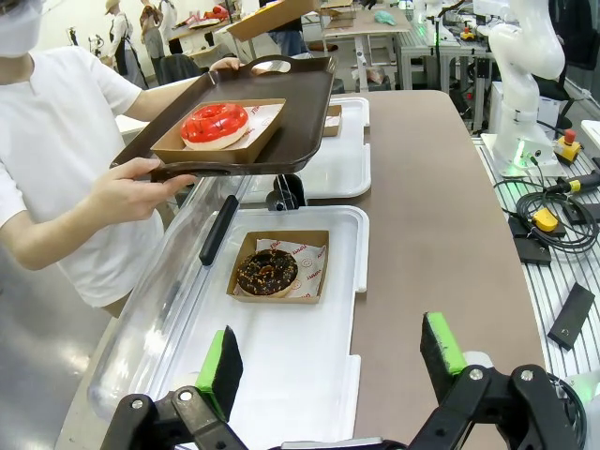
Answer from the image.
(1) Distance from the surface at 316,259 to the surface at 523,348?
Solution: I get 34.3 cm.
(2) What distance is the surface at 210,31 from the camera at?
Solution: I'd say 390.0 cm.
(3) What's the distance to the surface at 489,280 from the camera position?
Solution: Estimated at 45.5 cm.
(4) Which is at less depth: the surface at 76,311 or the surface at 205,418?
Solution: The surface at 205,418, by the look of it.
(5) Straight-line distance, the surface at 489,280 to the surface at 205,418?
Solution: Straight line: 48.6 cm.
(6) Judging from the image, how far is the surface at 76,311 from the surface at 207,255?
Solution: My estimate is 201.7 cm.
